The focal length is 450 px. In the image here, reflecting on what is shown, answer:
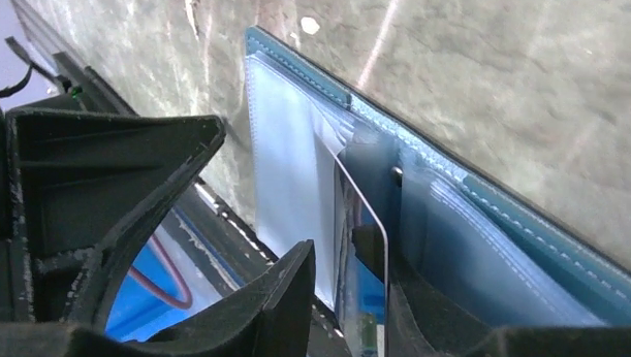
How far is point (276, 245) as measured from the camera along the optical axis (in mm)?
230

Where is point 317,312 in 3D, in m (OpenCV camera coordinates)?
(0.001, 0.069, 0.229)

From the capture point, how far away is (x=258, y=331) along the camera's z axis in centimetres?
7.7

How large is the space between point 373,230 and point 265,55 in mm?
75

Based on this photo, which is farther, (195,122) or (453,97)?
(195,122)

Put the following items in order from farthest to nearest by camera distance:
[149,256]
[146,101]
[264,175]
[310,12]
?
[149,256] > [146,101] > [264,175] > [310,12]

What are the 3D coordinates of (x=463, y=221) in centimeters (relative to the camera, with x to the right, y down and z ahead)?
(3.8, 1.1, 11.1)

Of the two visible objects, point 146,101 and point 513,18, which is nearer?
point 513,18

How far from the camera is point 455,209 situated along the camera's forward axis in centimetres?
11.2

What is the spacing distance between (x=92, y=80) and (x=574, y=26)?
17.32 inches

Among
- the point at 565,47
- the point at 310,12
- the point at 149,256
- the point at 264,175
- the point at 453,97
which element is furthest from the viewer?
the point at 149,256

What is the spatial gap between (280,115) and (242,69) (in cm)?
3.0

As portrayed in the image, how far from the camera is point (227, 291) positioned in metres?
0.354

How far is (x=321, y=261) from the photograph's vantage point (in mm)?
182

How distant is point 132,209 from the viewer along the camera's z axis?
18.3 centimetres

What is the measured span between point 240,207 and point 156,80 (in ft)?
0.319

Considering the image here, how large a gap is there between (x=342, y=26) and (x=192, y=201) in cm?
24.1

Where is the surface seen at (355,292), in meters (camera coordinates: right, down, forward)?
(0.014, 0.038, 0.147)

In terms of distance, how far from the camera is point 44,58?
1.962 feet

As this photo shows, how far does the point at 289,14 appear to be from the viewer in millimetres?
144

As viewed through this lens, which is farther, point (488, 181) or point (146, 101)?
point (146, 101)

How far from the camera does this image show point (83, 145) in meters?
0.197

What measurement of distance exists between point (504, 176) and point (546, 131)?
1.6 cm
